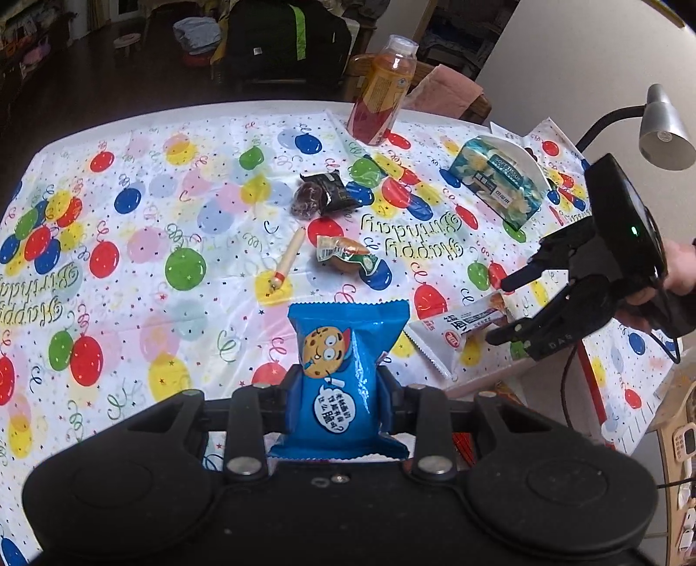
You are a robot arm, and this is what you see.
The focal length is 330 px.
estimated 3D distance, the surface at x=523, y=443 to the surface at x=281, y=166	43 cm
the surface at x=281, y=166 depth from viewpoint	42 cm
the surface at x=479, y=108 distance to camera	78 cm
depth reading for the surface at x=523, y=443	6 cm
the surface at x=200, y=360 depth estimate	27 cm
